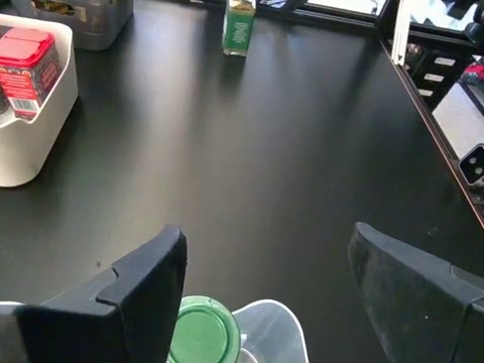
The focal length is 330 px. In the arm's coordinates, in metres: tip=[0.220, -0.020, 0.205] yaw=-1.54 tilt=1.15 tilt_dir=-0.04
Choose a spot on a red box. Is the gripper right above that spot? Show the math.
Red box: pixel (22, 56)
Spot straight below the gripper: (232, 335)
Gap right in the image ≈ -0.214 m
Gap up in the image ≈ 0.256 m
Image right, in the arm's axes = (cos(yaw), sin(yaw)) = (cos(-1.54), sin(-1.54)) = (0.031, -1.000)
Image up, in the arm's axes = (-sin(yaw), cos(yaw)) = (1.000, 0.031)
Move = gap right * image right + gap up * image up = -0.214 * (0.031, -1.000) + 0.256 * (1.000, 0.031) = (0.249, 0.222) m
Target = tip + move = (0.220, -0.020) + (0.249, 0.222) = (0.469, 0.202) m
Length of the move = sqrt(0.249^2 + 0.222^2) = 0.334 m
Lined up (within 0.02 m)? 0.334 >= 0.02, so no
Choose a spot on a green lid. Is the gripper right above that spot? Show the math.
Green lid: pixel (206, 343)
Spot straight below the gripper: (232, 335)
Gap right in the image ≈ -0.013 m
Gap up in the image ≈ -0.005 m
Image right, in the arm's axes = (cos(yaw), sin(yaw)) = (cos(-1.54), sin(-1.54)) = (0.031, -1.000)
Image up, in the arm's axes = (-sin(yaw), cos(yaw)) = (1.000, 0.031)
Move = gap right * image right + gap up * image up = -0.013 * (0.031, -1.000) + (-0.005) * (1.000, 0.031) = (-0.005, 0.013) m
Target = tip + move = (0.220, -0.020) + (-0.005, 0.013) = (0.215, -0.007) m
Length of the move = sqrt((-0.005)^2 + 0.013^2) = 0.014 m
Lined up (within 0.02 m)? 0.014 < 0.02, so yes
